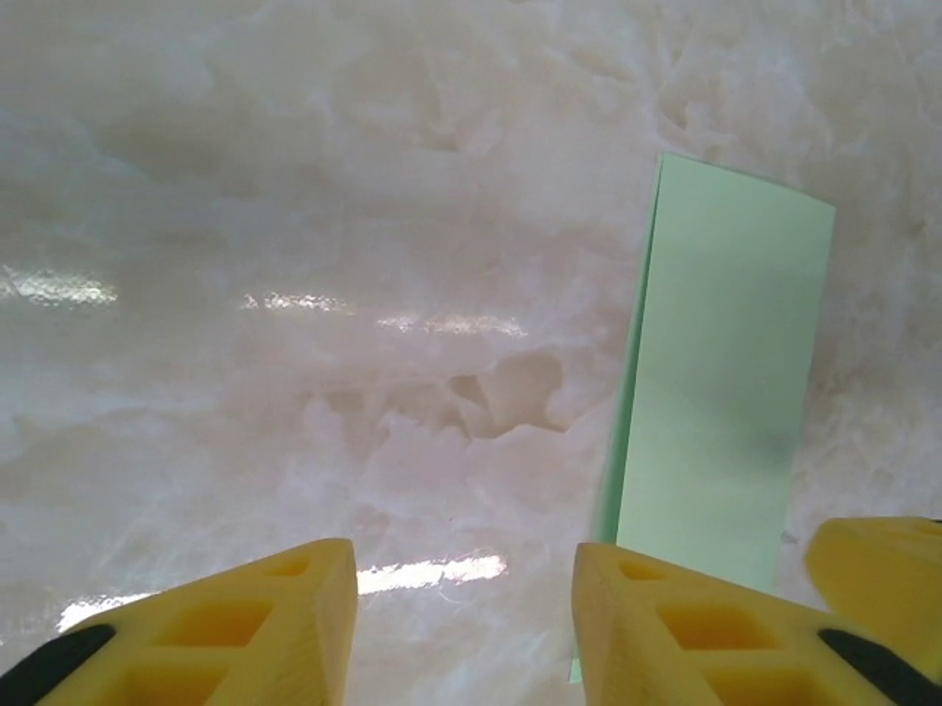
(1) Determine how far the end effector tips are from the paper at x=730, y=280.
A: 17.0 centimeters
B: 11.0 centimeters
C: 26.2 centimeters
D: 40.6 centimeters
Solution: A
